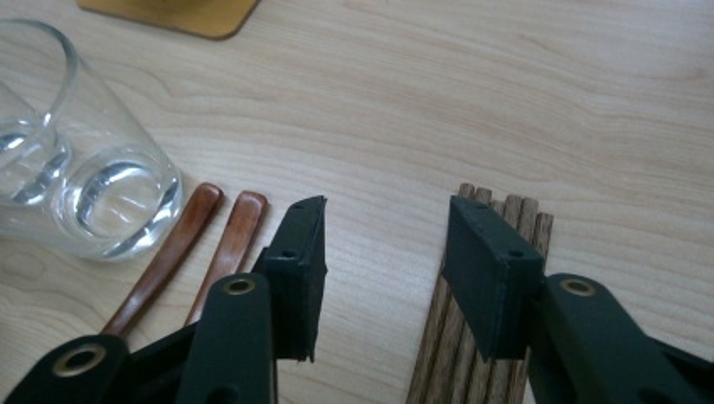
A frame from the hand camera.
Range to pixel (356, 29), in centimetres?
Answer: Roughly 23.7 cm from the viewpoint.
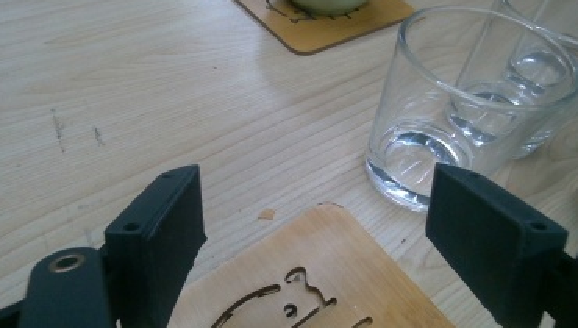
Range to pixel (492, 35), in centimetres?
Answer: Roughly 16.9 cm from the viewpoint.
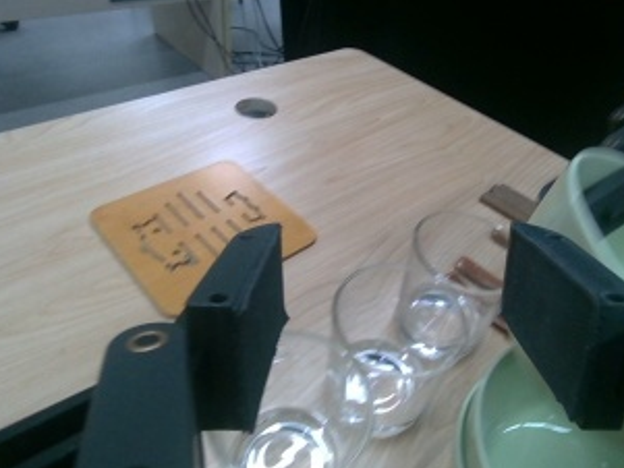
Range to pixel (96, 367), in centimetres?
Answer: Roughly 29.3 cm from the viewpoint.
